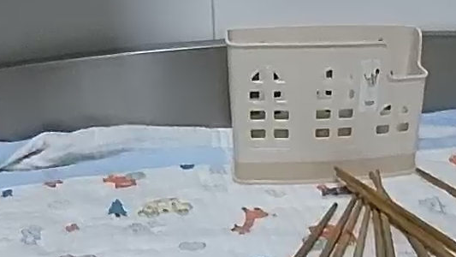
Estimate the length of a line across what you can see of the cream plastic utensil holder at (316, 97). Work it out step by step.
Physical size ≈ 19.0 cm
Edges: (231, 106), (423, 99)
Apparent size = √((423 - 231)² + (106 - 99)²) = 192 px
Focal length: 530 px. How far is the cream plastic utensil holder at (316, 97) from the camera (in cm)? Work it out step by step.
Distance = focal length · physical size / apparent size = 530 · 19.0 / 192 = 52.4 cm
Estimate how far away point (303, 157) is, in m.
0.514
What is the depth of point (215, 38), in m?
0.600
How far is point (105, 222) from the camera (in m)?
0.474
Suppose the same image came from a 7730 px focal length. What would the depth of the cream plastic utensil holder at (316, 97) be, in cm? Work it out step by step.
Distance = focal length · physical size / apparent size = 7730 · 19.0 / 192 = 764.9 cm
